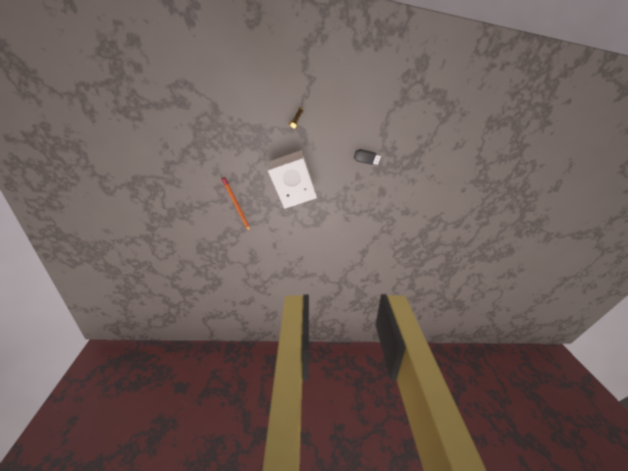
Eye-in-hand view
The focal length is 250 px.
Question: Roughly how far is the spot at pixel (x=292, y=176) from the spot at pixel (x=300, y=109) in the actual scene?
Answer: 4 in

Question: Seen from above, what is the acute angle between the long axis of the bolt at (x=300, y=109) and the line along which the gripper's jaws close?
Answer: 60 deg

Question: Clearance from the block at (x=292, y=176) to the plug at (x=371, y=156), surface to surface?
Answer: 3 in

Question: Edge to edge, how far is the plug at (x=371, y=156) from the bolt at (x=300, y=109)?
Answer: 4 in

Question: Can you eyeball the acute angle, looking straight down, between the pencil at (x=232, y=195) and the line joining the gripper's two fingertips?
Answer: 75 deg

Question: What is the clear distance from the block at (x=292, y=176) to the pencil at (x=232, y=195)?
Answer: 3 in

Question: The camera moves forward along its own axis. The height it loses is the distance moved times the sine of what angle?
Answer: 56 deg

